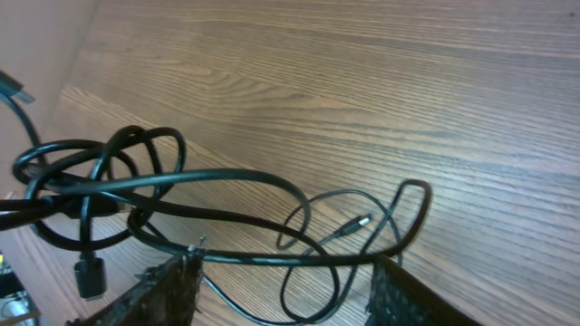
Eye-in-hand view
Comparing point x=417, y=296 and point x=272, y=127, the more distant object is point x=272, y=127.
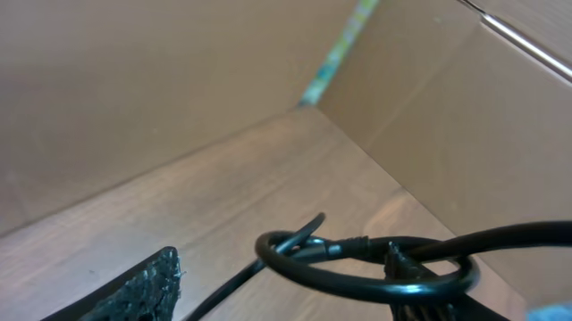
Comparing point x=119, y=248 and point x=228, y=174, the more distant object is point x=228, y=174.
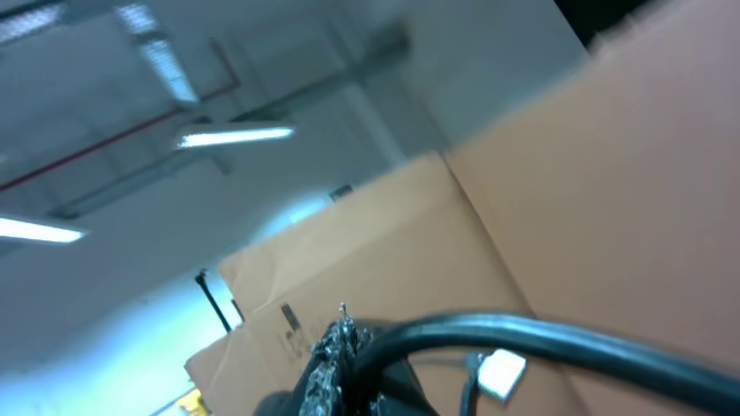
Comparing point x=651, y=246 and point x=204, y=99, the more distant object is point x=204, y=99.
